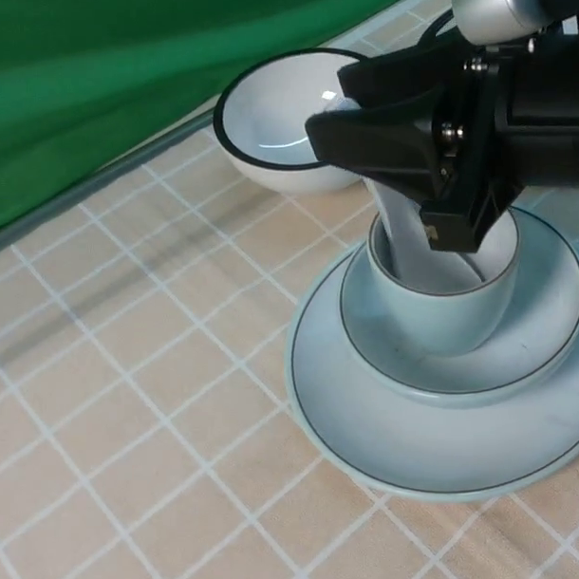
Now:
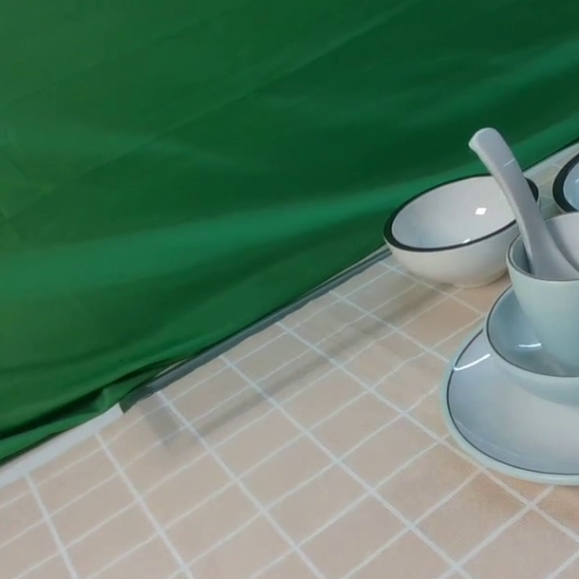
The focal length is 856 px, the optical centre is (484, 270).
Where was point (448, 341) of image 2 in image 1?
[289, 265]
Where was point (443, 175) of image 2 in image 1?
[277, 25]
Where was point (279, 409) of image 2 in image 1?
[91, 339]
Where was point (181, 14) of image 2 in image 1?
out of view
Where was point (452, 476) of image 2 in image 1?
[296, 457]
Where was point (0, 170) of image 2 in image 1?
out of view
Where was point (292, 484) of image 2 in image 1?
[115, 448]
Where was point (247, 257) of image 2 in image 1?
[38, 125]
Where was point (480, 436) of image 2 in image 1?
[328, 421]
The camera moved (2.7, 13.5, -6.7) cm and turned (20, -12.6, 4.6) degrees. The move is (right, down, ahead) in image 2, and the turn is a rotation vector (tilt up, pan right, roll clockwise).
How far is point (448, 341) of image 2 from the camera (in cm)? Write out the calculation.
Same point in image 1: (289, 265)
Lens distortion: small
Without the rotation = (289, 265) rotated by (-20, 12.6, -4.6) degrees = (489, 582)
Shift in y = 582 - 341 = 241 px
Pixels from centre = 582 - 270 = 312 px
Depth = (focal length × move down - pixels from centre × move ahead) / shift = (856 × 13.5 - 312 × (-6.7)) / 241 = (11556 - (-2090.4)) / 241 = 13646.4 / 241 = 56.6 cm
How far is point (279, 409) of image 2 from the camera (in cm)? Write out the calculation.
Same point in image 1: (91, 339)
Lens distortion: small
Without the rotation = (91, 339) rotated by (-20, 12.6, -4.6) degrees = (295, 671)
Shift in y = 671 - 409 = 262 px
Pixels from centre = 671 - 270 = 401 px
Depth = (focal length × move down - pixels from centre × move ahead) / shift = (856 × 13.5 - 401 × (-6.7)) / 262 = (11556 - (-2686.7)) / 262 = 14242.7 / 262 = 54.4 cm
